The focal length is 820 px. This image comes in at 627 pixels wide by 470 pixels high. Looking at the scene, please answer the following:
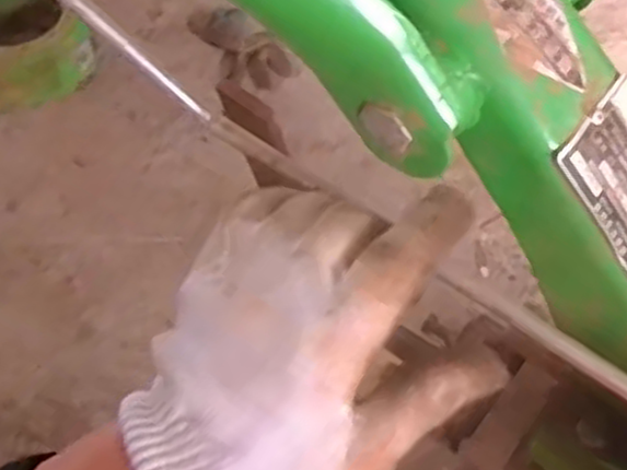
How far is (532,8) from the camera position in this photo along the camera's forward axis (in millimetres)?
310

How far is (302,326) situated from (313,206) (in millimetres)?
59

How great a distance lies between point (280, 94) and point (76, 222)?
328 mm

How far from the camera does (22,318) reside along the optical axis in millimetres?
1034

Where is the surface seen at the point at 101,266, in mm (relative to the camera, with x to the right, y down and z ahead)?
(-250, 36, 1032)

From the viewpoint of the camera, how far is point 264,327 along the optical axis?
12.71 inches

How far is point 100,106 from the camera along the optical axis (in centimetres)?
116.7

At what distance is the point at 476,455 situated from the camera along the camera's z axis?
0.549 metres

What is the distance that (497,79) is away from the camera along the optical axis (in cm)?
30.8

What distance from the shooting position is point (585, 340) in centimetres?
37.8

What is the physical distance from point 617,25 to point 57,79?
0.829 m

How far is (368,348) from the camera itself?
1.045 feet

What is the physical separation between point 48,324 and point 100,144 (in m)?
0.258

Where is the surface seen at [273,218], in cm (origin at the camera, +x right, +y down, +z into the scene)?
(-1.6, -0.7, 35.5)

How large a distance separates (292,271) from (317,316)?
0.070 feet

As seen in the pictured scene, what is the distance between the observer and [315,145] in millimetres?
1176

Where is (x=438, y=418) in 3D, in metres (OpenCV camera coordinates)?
(0.051, 0.075, 0.337)
